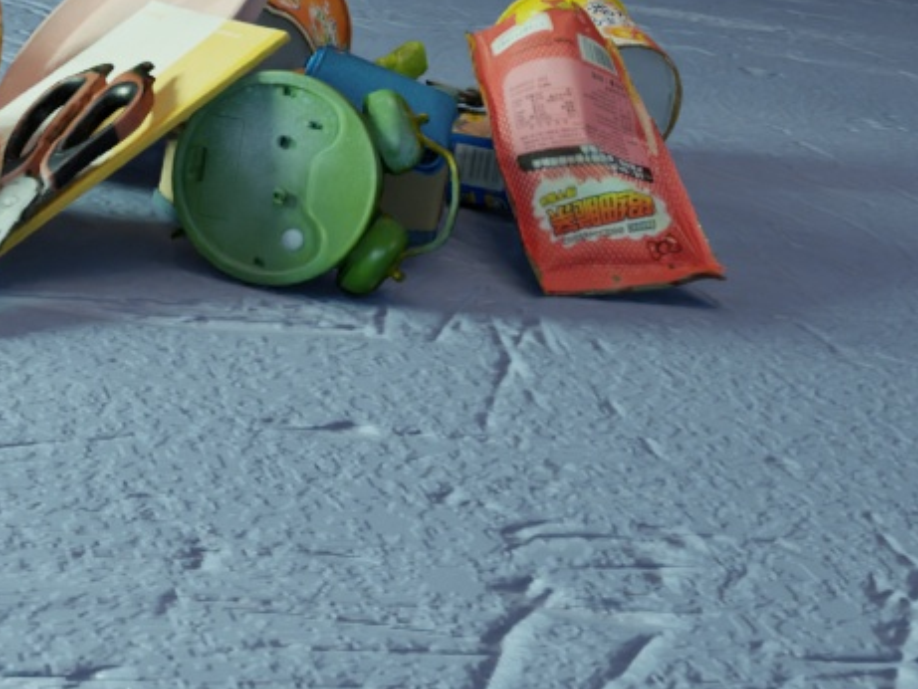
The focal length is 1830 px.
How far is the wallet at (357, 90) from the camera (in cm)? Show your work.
Opposite edges: (307, 62), (454, 122)
True size ≈ 9.6 cm
Size in pixels = √((454 - 307)² + (122 - 62)²) = 159 px
Distance from the camera = focal length × true size / size in pixels = 1830 × 9.6 / 159 = 110.5 cm
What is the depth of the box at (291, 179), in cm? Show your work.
Opposite edges: (160, 183), (458, 183)
True size ≈ 18.3 cm
Size in pixels = 458 - 160 = 298 px
Distance from the camera = focal length × true size / size in pixels = 1830 × 18.3 / 298 = 112.4 cm
